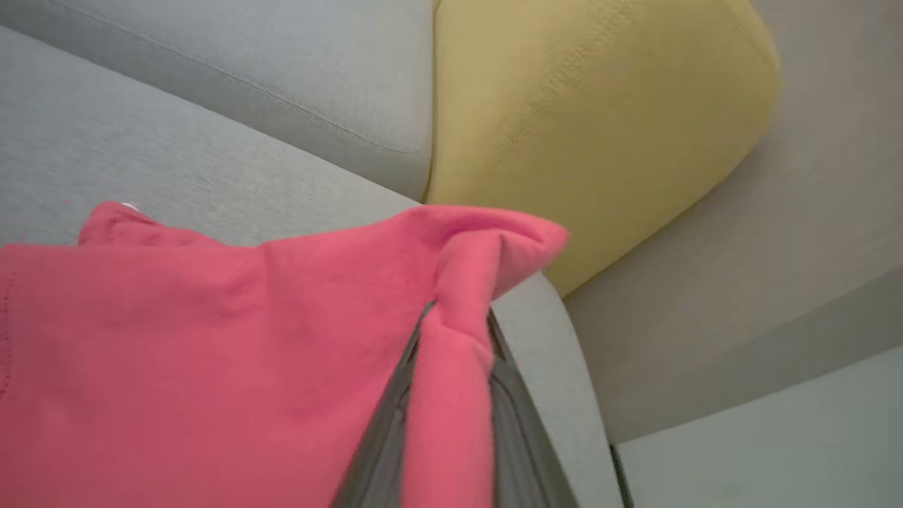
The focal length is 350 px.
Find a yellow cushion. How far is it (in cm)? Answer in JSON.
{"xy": [564, 105], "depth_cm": 36.4}
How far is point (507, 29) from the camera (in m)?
0.454
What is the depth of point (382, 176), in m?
0.469
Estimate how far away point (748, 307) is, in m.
0.398
